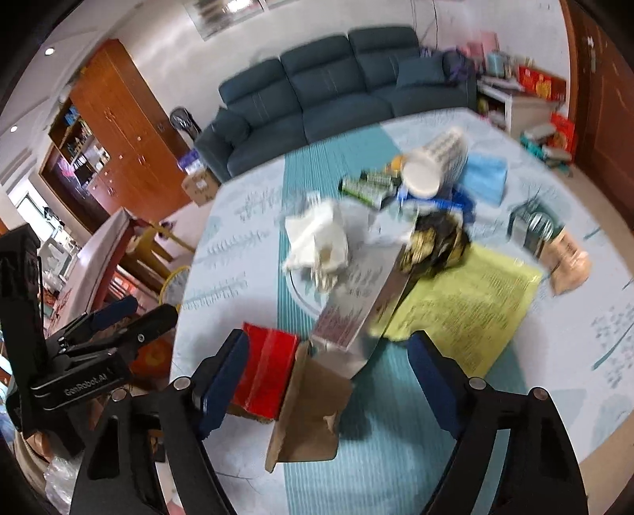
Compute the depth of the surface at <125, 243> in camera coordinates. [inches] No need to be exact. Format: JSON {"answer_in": 34}
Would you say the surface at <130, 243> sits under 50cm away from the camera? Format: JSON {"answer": false}
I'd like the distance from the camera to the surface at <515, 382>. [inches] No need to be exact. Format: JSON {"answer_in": 6}
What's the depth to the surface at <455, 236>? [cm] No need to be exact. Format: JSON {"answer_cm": 18}
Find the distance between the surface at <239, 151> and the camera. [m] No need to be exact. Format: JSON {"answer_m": 1.52}
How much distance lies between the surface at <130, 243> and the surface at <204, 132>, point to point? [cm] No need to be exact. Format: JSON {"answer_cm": 97}
